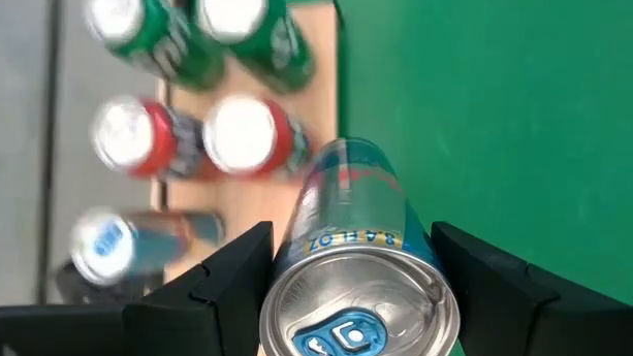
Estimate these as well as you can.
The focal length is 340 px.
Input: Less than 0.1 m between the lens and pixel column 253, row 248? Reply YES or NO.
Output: YES
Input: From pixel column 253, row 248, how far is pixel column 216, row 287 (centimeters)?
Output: Roughly 2.0 cm
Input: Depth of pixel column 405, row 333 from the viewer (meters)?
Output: Roughly 0.099 m
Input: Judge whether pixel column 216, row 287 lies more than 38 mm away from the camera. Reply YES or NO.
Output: YES
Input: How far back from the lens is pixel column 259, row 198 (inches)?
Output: Roughly 14.7 in
